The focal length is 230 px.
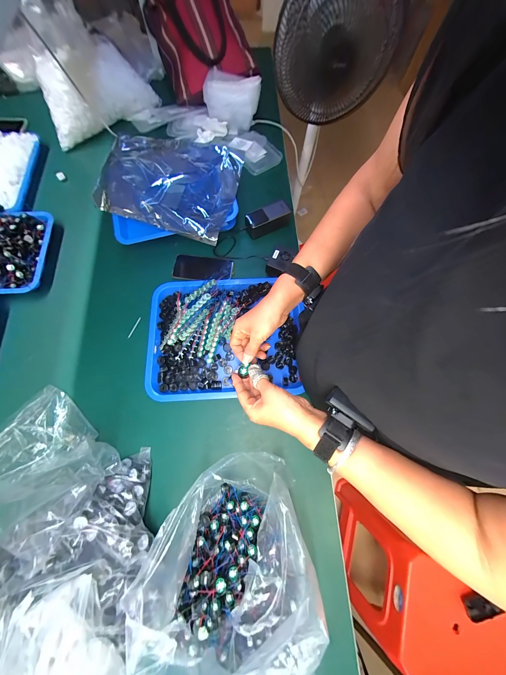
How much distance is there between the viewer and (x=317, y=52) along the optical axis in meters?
0.557

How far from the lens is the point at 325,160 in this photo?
146.6 cm

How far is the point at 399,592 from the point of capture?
68.1 centimetres

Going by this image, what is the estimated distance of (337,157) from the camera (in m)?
1.524

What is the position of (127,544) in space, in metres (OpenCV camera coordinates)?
(-0.212, 0.351, 0.386)

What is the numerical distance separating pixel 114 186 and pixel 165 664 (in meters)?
0.892

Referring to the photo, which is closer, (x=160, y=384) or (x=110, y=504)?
(x=110, y=504)

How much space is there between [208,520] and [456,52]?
66.1cm

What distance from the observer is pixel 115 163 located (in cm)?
58.4

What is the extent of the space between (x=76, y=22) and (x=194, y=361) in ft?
2.926

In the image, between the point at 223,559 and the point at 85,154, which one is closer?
the point at 223,559

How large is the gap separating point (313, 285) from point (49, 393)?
0.623 metres

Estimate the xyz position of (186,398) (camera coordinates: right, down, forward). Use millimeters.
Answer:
(-148, 136, 510)

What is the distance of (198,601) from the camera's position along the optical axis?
1.140 feet

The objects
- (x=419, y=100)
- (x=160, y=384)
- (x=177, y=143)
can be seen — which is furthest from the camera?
(x=177, y=143)

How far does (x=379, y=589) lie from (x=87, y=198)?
1961 millimetres

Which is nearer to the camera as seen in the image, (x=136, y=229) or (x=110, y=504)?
(x=110, y=504)

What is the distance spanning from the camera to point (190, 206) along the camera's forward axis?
1.979ft

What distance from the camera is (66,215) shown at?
2.201 feet

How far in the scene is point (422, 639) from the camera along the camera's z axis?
0.638 metres

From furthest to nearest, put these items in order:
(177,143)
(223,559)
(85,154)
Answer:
(85,154), (177,143), (223,559)

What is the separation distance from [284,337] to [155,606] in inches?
21.25

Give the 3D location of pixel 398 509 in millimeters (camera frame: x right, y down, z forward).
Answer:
(156, 185, 244)
